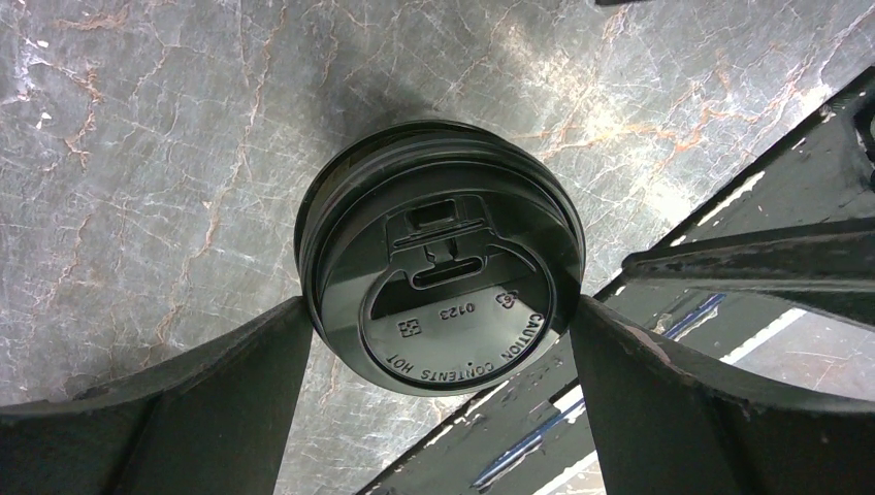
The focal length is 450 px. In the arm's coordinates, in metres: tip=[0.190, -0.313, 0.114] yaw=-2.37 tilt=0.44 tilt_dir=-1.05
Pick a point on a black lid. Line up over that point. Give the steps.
Black lid: at (442, 284)
Going straight down, the gripper lands at: (438, 304)
Gap right in the image ≈ 0.000 m
Gap up in the image ≈ 0.017 m
Image right, in the arm's axes = (cos(yaw), sin(yaw)) = (cos(-2.37), sin(-2.37)) = (-0.717, -0.697)
Image up, in the arm's axes = (-sin(yaw), cos(yaw)) = (0.697, -0.717)
Move = gap right * image right + gap up * image up = 0.000 * (-0.717, -0.697) + 0.017 * (0.697, -0.717) = (0.012, -0.012) m
New position = tip + move = (0.190, -0.313) + (0.012, -0.012) = (0.202, -0.325) m
Length of the move = sqrt(0.012^2 + (-0.012)^2) = 0.017 m
Lined up before moving (within 0.02 m)? 0.017 < 0.02, so yes
